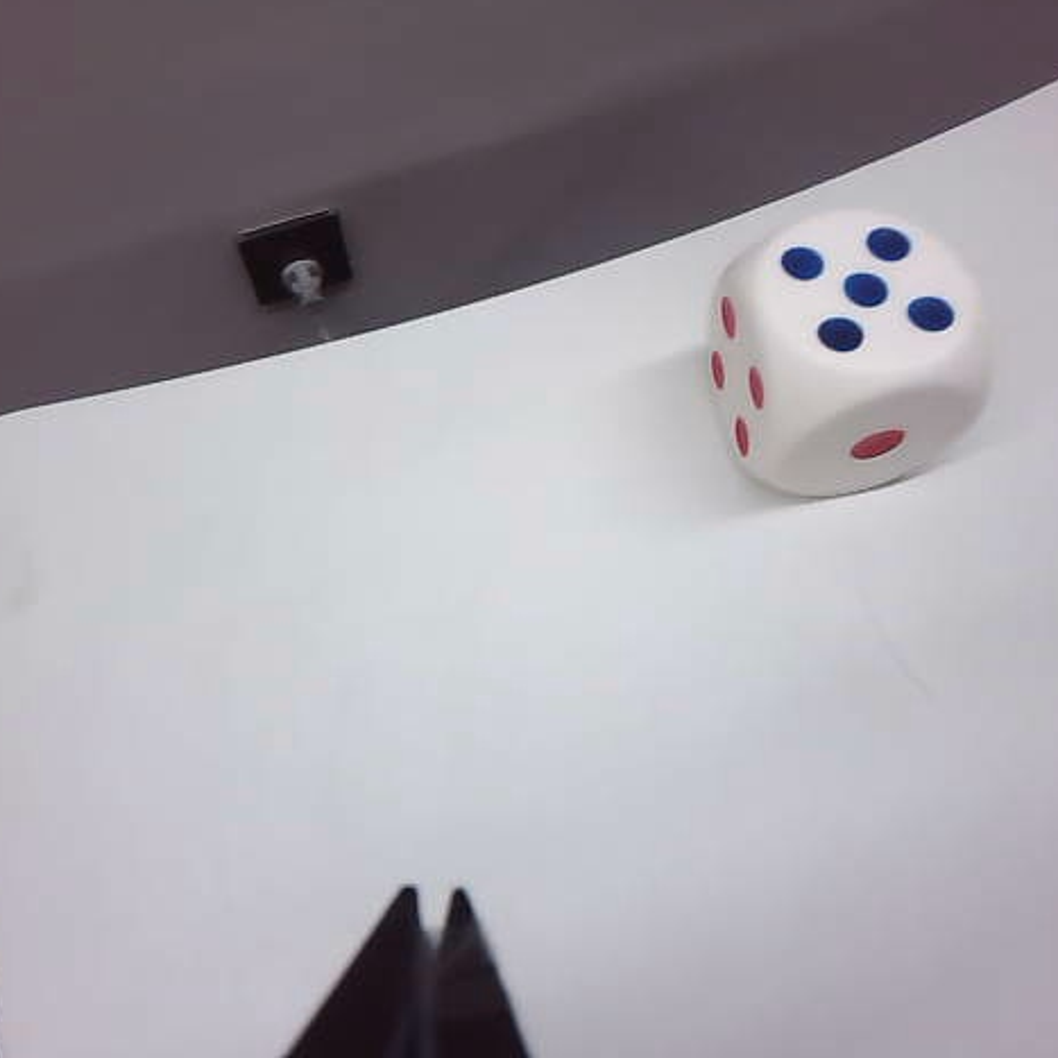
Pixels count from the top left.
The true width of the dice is 10 cm.
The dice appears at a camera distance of 36 cm.
